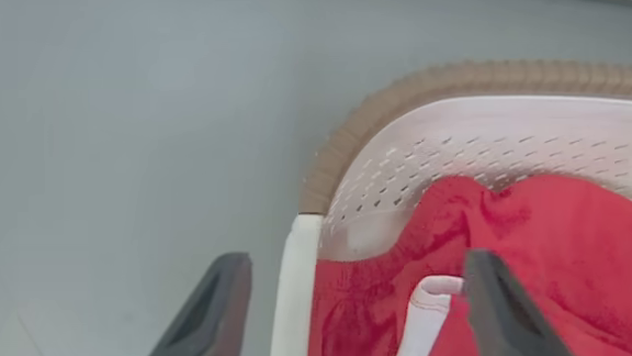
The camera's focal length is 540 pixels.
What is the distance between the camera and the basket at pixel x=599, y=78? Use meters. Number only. 0.198
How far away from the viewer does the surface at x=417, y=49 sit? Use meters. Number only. 0.331
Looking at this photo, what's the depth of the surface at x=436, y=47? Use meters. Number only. 0.333
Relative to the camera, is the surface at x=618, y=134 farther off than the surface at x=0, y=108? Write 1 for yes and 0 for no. 0
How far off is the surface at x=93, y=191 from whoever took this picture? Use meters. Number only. 0.300
